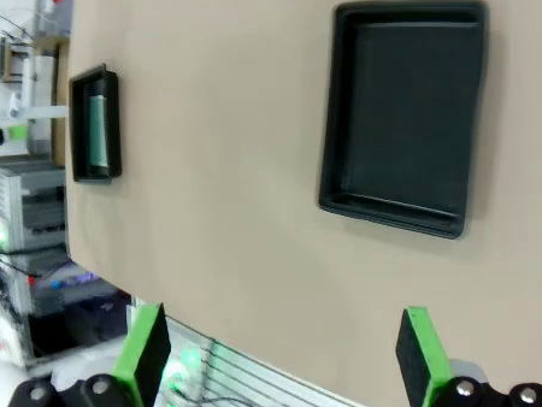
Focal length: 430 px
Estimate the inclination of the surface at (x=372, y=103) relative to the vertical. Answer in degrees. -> 89
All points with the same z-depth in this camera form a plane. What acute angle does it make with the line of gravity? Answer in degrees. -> 50
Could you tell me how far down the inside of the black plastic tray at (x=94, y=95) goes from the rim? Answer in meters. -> 0.029
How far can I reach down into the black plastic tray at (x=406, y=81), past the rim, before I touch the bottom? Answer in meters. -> 0.029
